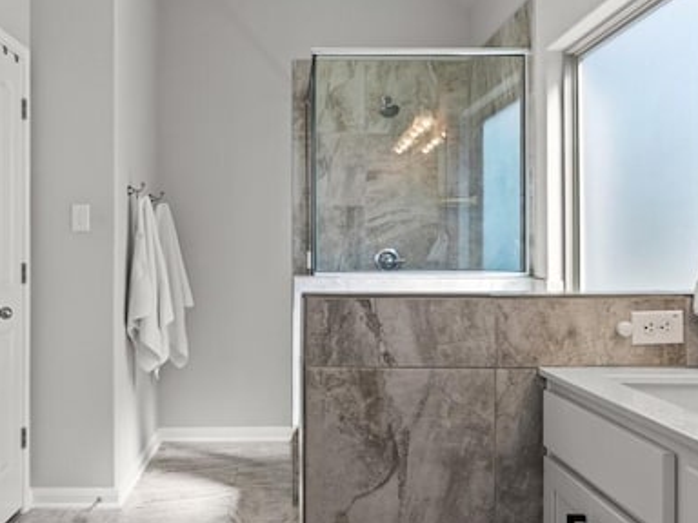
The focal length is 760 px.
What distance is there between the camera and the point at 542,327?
1.91 metres

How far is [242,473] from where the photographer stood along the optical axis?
381 centimetres

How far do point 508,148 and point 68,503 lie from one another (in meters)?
2.56

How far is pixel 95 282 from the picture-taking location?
10.7 feet

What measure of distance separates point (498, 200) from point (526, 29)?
83 centimetres

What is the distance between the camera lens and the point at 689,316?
1953mm

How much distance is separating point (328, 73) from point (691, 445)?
107 inches

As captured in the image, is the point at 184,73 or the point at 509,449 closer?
the point at 509,449

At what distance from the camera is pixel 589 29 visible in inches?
124

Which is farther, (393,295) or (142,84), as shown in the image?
(142,84)

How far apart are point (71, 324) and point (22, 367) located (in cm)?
27

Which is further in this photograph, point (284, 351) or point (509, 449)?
point (284, 351)

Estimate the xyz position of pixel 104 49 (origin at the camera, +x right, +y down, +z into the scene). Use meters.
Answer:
(-1.08, -0.94, 3.26)

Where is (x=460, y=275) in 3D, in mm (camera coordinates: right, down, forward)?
(509, 63, 3538)

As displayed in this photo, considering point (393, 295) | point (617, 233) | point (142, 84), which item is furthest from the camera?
point (142, 84)

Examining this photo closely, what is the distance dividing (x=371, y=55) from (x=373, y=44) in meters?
1.02

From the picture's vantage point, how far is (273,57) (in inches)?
177

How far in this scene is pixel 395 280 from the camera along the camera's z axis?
11.6 feet

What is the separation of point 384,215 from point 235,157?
1280 mm

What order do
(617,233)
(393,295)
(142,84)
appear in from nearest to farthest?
(393,295) < (617,233) < (142,84)

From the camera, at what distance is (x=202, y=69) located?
4.44m

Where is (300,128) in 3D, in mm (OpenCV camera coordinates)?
(-287, -789, 4463)

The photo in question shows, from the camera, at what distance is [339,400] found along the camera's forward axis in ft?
6.21
